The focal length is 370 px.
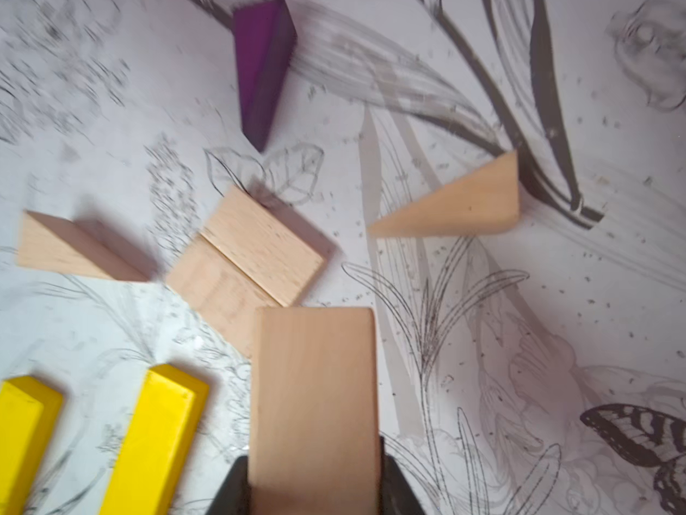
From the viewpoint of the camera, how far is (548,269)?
17.5cm

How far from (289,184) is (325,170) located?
0.79 inches

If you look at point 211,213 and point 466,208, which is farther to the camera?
point 211,213

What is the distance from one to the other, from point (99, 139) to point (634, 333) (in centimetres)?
29.0

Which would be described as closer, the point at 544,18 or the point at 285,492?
the point at 285,492

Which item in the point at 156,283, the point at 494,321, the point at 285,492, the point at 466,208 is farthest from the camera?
the point at 156,283

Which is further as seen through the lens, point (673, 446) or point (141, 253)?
point (141, 253)

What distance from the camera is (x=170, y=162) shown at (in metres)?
0.203

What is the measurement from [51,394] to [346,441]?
0.200 metres

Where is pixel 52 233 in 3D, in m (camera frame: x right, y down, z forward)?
(-0.147, -0.011, 0.174)

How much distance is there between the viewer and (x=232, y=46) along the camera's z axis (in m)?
0.206

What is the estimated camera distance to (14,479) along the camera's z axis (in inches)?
7.05

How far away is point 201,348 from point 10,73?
0.210 metres

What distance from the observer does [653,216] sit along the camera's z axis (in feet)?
0.567

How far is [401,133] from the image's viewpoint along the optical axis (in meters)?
0.190

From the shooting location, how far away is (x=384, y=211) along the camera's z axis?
0.186 metres

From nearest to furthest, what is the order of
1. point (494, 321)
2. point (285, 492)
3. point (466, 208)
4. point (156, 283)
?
point (285, 492) < point (466, 208) < point (494, 321) < point (156, 283)

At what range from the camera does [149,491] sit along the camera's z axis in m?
0.169

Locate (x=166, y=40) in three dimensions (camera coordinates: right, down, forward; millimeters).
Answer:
(-104, -119, 211)

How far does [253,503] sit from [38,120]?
254 millimetres

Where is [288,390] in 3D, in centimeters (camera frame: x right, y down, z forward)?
(-1.3, 2.9, 8.5)

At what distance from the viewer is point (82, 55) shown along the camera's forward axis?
0.217 meters

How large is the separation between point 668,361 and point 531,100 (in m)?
0.122
